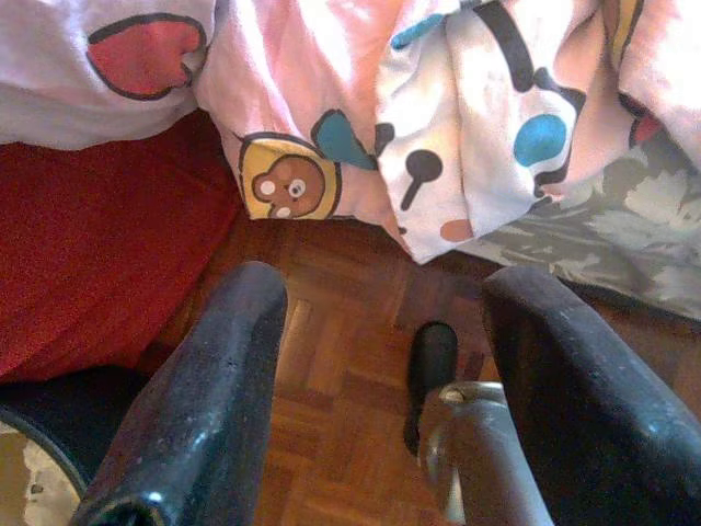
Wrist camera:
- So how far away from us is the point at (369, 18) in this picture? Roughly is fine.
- 9in
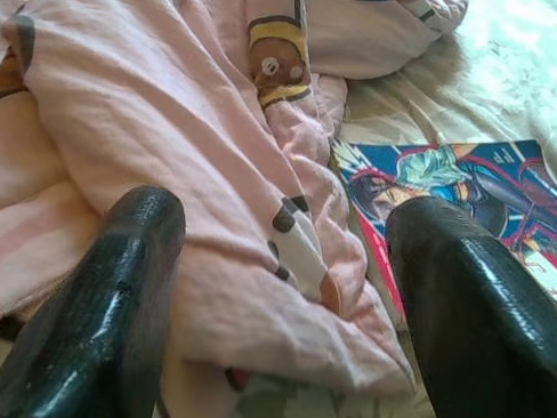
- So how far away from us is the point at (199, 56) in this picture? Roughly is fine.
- 11in
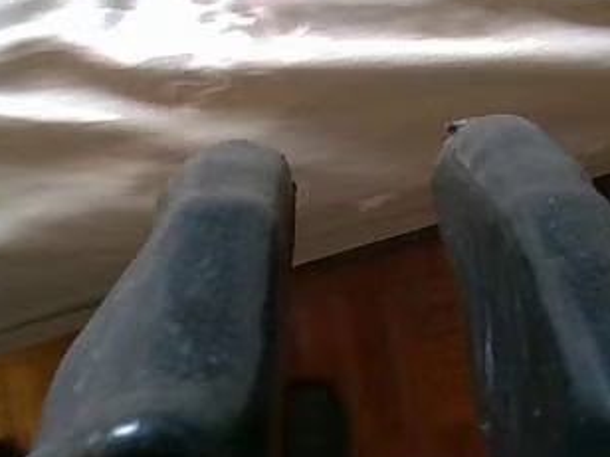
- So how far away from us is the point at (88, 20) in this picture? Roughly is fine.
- 10in
